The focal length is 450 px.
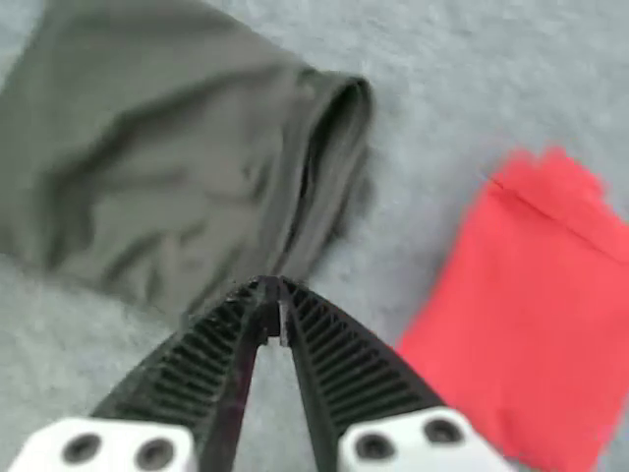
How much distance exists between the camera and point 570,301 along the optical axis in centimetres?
27.9

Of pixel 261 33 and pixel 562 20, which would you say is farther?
pixel 562 20

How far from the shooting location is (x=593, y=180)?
0.282m

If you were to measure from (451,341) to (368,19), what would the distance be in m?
0.198

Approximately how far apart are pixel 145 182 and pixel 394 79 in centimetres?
15.8

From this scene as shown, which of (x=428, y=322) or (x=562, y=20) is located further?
(x=562, y=20)

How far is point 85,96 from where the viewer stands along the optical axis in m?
0.233

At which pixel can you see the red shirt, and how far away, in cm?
(521, 325), 27.2 cm

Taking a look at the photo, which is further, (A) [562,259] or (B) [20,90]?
(A) [562,259]

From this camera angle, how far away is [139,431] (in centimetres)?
7.4

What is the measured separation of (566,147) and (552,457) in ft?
0.657

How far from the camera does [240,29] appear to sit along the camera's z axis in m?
0.250

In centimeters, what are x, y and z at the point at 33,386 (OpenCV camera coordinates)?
(-14.1, 8.0, 23.0)

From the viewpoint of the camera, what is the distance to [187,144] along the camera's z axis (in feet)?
0.797

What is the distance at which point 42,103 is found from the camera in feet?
0.753

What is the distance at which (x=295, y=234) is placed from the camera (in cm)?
25.7

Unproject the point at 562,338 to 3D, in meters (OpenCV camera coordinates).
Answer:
(0.157, 0.066, 0.277)

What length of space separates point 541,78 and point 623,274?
0.140m

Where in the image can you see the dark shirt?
[168, 167]
